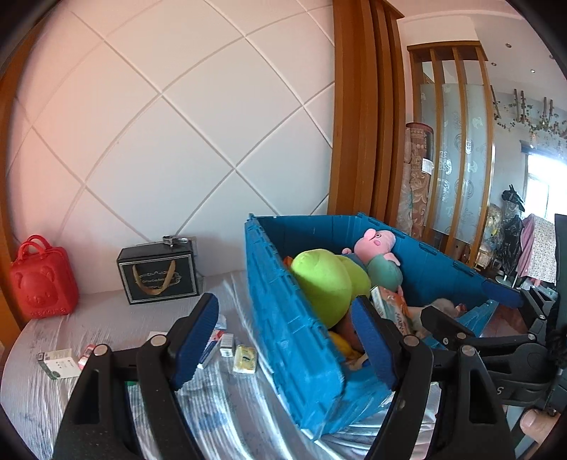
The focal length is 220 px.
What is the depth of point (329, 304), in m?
0.30
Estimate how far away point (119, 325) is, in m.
0.51
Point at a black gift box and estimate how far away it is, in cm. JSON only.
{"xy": [157, 278], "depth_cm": 63.3}
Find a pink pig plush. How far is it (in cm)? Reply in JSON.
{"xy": [379, 243], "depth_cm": 51.8}
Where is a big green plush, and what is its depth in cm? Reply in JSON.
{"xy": [326, 279], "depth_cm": 30.7}
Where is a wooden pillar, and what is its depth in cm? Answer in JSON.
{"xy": [365, 124], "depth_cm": 83.8}
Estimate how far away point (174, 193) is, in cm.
70.3
